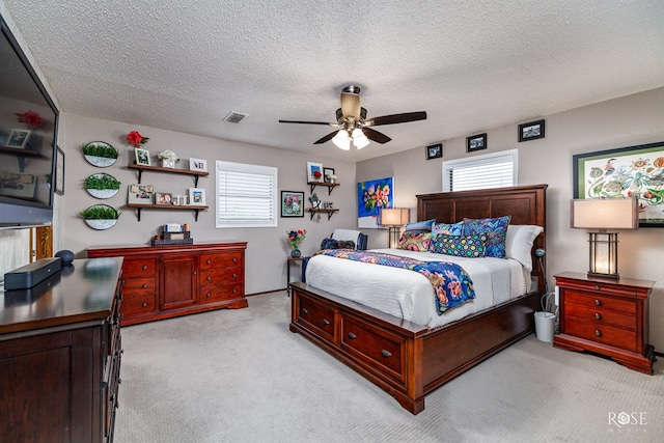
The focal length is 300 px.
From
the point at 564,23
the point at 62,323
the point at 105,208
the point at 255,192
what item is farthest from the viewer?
the point at 255,192

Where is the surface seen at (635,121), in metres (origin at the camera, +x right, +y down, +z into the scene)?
(2.99, -0.98, 2.95)

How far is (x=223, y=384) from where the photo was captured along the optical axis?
229cm

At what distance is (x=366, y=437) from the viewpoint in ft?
5.72

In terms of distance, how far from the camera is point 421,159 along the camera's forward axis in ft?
16.4

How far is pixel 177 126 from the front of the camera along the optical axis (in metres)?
3.97

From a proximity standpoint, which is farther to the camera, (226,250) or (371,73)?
(226,250)

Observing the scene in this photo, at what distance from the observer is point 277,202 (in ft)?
17.1

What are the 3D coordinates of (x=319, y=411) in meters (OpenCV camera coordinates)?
(-0.09, 1.26, 1.99)

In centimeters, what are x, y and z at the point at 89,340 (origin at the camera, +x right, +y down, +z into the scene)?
(-78, 38, 96)

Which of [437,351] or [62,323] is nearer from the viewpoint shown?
[62,323]

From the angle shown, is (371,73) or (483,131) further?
(483,131)

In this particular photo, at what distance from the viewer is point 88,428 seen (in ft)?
3.15

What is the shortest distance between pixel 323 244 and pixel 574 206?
3625 millimetres

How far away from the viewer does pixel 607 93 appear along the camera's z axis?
296 cm

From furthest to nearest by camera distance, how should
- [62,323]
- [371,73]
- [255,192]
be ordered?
[255,192] > [371,73] > [62,323]

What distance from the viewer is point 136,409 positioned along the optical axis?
6.54 feet

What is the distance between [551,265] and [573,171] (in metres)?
1.08

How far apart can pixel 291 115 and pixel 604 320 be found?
3.73 m

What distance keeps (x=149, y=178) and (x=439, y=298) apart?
3.92 metres

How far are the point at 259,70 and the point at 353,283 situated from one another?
200cm

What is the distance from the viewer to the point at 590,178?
3197 mm

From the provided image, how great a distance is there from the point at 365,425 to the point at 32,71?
2592 millimetres
